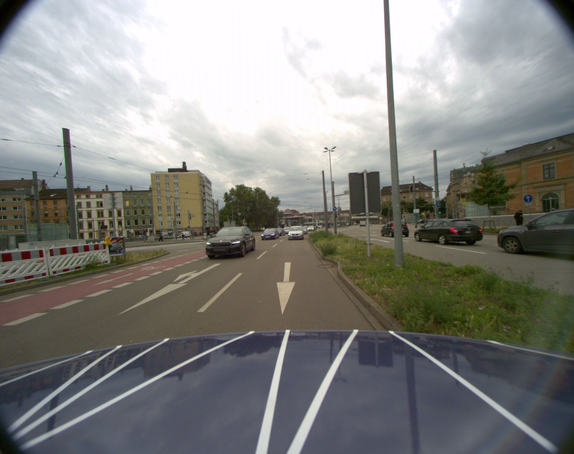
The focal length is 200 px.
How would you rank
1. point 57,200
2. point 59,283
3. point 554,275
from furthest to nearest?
point 57,200 > point 59,283 > point 554,275

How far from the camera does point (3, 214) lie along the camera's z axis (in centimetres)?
6318

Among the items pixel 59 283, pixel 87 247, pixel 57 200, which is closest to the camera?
pixel 59 283

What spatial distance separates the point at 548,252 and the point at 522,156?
48.2 m

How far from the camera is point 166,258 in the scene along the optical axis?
12.1 meters

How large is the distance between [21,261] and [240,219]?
71176 mm

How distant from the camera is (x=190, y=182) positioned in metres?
71.6

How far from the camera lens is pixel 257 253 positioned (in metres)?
12.4

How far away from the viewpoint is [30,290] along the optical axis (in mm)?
5942

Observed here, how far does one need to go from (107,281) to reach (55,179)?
38.4 ft

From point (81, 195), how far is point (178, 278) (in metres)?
88.7

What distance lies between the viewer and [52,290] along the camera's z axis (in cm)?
621

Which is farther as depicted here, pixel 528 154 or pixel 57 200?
pixel 57 200

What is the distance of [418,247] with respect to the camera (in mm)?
11555

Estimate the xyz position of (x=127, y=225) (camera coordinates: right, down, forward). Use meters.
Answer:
(-54.78, -1.29, 68.78)

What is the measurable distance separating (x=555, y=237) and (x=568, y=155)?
146 ft

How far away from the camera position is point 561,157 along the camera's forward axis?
31.8 m

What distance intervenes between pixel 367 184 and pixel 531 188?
1894 inches

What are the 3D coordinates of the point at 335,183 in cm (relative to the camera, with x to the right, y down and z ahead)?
(644, -614, 2739)

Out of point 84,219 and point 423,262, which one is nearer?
point 423,262

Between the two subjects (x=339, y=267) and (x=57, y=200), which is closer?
(x=339, y=267)

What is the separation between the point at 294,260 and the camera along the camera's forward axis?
9.66 m

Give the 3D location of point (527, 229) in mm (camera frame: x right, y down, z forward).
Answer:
(8264, 11, 6964)
